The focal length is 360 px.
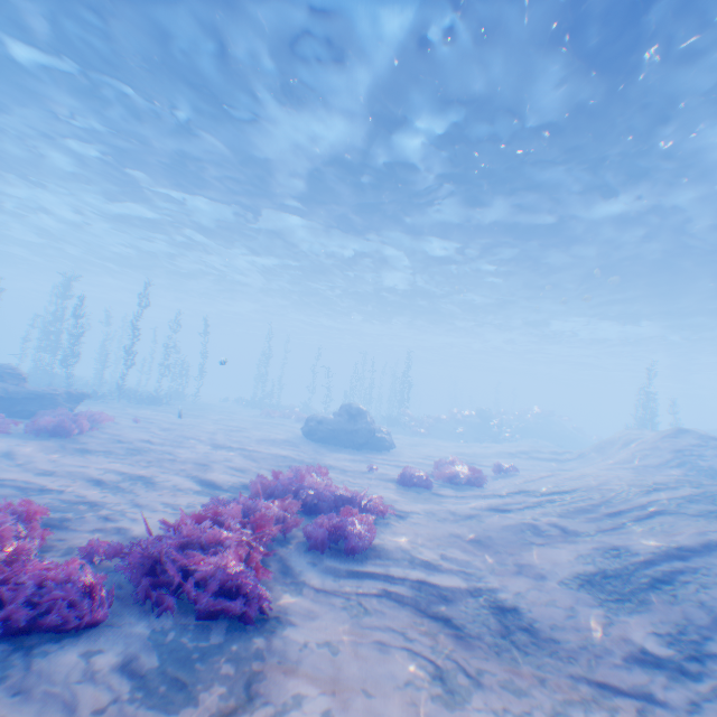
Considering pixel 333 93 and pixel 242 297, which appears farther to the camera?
pixel 242 297

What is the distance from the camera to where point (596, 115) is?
11648mm

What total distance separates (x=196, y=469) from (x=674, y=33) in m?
16.6

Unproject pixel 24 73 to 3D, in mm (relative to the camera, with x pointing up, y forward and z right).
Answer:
(10762, 13531, -12622)

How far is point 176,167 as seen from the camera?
1827cm

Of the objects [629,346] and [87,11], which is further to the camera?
[629,346]

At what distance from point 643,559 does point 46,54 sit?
21.6 metres

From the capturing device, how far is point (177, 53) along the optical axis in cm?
1167

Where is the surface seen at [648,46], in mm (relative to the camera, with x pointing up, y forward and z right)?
(8152, 9367, 7567)

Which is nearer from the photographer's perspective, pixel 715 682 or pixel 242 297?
pixel 715 682

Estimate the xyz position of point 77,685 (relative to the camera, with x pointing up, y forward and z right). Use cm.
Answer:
(-258, 284, -222)

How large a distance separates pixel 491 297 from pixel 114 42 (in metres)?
27.7

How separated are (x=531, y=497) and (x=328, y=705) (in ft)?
25.4

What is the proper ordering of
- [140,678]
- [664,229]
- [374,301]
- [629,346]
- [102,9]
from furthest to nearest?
1. [629,346]
2. [374,301]
3. [664,229]
4. [102,9]
5. [140,678]

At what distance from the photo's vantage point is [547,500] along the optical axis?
28.6 feet

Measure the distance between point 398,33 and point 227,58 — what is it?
18.4 ft

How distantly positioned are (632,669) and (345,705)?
3.06m

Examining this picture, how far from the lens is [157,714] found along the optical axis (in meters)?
2.70

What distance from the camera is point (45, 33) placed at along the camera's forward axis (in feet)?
38.3

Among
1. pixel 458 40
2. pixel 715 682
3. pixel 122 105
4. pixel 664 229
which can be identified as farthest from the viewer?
pixel 664 229

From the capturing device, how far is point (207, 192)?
20266 millimetres

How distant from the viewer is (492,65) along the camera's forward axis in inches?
413

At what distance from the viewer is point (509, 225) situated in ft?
62.4
